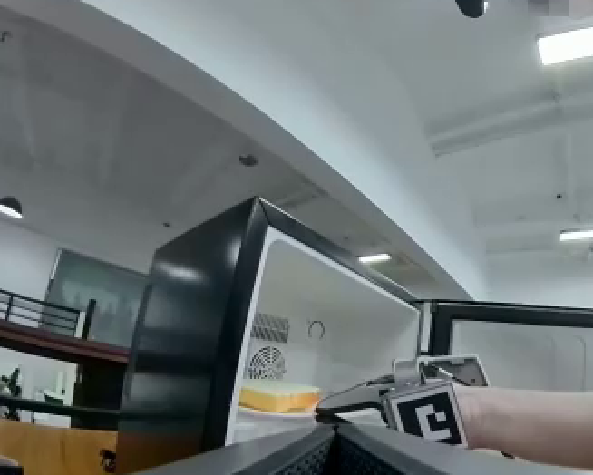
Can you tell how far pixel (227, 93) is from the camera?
Its depth is about 130 cm.
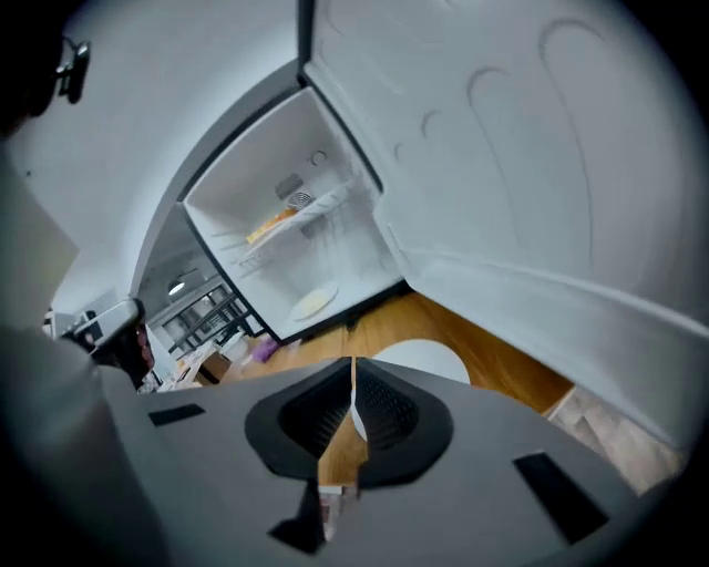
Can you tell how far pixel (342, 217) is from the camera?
Its depth is about 50 cm.
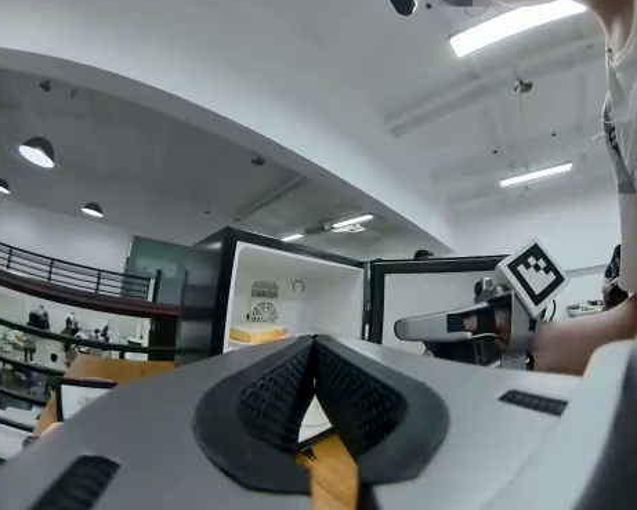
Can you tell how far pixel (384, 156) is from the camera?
Its depth is about 255 cm.
